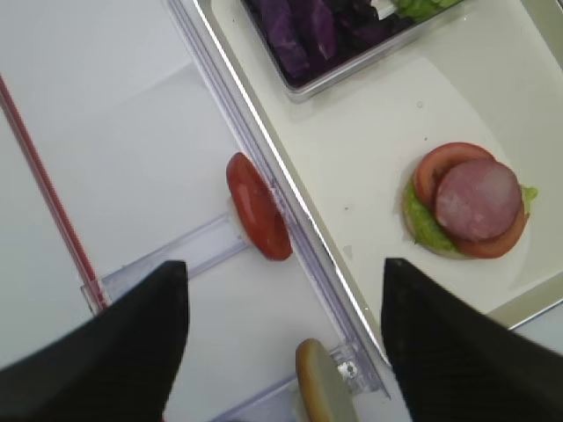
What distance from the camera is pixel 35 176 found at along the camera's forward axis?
36.5 centimetres

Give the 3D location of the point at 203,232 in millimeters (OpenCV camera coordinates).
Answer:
(-66, 34, 358)

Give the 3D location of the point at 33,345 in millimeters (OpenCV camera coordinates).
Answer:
(-204, 126, 356)

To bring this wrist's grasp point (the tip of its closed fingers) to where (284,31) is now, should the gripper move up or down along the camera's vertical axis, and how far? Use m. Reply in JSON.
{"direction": "up", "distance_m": 0.148}

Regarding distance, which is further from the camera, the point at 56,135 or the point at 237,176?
the point at 56,135

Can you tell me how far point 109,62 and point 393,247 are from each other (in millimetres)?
284

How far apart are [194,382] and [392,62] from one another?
12.17 inches

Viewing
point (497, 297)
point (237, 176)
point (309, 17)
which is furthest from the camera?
point (497, 297)

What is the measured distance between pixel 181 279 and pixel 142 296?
0.020 m

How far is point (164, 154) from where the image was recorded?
1.191ft

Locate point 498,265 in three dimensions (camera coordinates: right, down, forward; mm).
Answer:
(173, 59, 349)

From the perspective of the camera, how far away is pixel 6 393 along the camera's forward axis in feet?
0.195

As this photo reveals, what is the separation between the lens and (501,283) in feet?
1.142

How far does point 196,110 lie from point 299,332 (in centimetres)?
20.3

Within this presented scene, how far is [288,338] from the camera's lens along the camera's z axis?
1.152 feet

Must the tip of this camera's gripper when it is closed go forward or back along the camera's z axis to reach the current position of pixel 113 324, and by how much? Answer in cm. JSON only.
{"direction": "back", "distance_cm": 3.8}

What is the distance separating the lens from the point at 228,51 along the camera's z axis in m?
0.356

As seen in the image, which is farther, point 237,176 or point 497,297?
point 497,297

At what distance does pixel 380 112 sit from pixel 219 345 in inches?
9.19

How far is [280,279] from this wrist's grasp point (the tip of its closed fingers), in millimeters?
237

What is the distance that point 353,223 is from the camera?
354 millimetres

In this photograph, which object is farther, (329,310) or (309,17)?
(329,310)

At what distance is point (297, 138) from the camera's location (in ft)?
1.181

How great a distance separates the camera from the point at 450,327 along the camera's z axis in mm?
80

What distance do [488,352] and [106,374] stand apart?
0.062 meters

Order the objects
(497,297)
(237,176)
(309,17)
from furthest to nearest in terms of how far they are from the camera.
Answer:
(497,297) > (309,17) > (237,176)

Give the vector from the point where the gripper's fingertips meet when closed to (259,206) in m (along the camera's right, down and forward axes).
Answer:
(-0.017, -0.017, 0.178)
